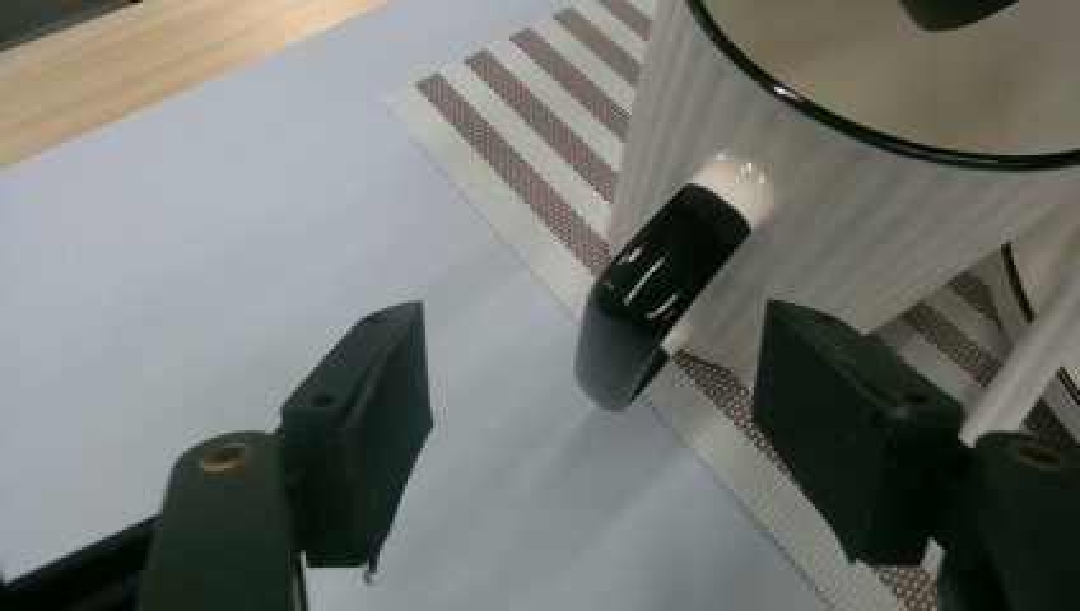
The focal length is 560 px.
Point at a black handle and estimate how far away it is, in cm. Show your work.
Pixel: (655, 299)
Edges: (608, 264), (681, 315)
Size in pixels = √((681 - 608)² + (315 - 264)²) = 89 px
Actual size ≈ 1.4 cm
Distance = focal length × actual size / size in pixels = 560 × 1.4 / 89 = 8.8 cm
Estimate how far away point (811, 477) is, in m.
0.08
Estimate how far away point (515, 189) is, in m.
0.19
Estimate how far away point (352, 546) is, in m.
0.07
